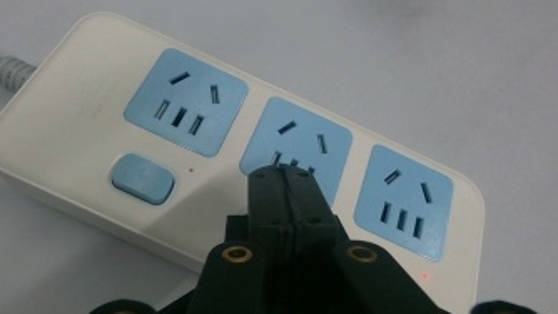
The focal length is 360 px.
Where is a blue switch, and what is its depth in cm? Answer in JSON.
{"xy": [142, 177], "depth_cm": 11.3}
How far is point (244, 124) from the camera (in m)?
0.127
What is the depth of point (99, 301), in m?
0.124
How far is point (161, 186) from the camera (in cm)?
11.3
